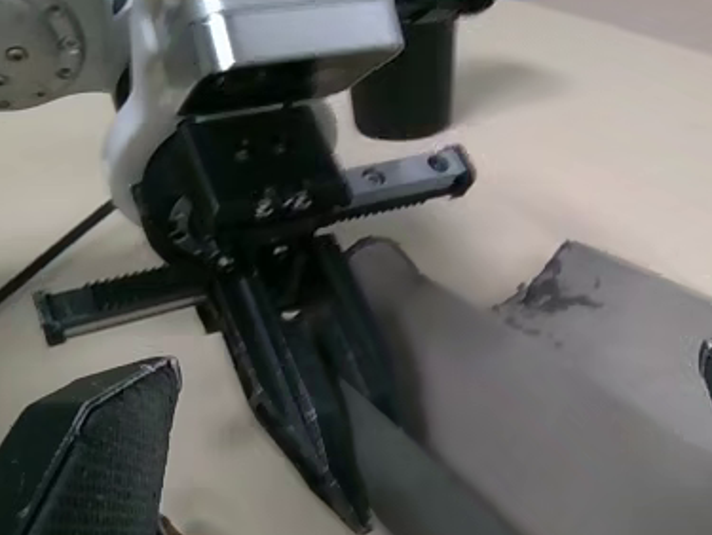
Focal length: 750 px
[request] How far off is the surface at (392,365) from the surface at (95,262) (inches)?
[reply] 7.9 in
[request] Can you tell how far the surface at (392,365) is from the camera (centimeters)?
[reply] 18.6 cm
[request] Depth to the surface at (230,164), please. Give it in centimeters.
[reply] 17.4 cm
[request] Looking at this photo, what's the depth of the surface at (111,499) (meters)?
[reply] 0.076 m
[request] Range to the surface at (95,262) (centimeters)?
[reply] 34.0 cm
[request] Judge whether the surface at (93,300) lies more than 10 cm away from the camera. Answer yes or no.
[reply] Yes
